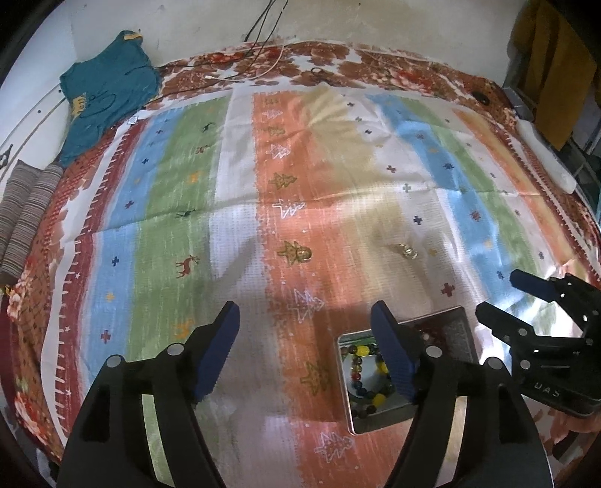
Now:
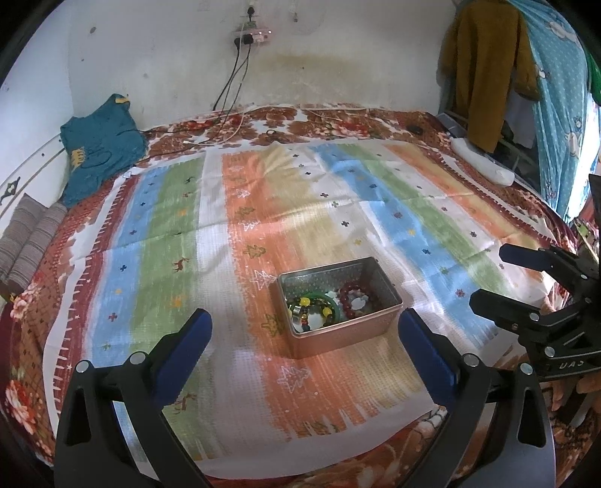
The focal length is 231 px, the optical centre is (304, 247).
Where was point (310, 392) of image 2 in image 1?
[350, 465]
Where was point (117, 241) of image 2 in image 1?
[110, 217]
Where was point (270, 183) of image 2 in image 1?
[319, 139]
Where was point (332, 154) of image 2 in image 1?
[396, 110]
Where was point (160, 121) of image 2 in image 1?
[178, 55]
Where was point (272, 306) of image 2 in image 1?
[316, 349]
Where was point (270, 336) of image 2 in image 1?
[311, 395]
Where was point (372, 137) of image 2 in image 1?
[436, 96]
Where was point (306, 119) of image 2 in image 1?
[360, 61]
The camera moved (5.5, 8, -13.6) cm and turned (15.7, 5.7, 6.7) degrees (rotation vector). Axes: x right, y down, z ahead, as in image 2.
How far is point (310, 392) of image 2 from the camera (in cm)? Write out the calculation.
Same point in image 1: (350, 465)
Lens distortion: too large to triangulate
Estimated depth ≈ 22.9 cm
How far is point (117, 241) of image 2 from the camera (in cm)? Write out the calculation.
Same point in image 1: (110, 217)
Lens distortion: too large to triangulate
Estimated depth ≈ 39.2 cm
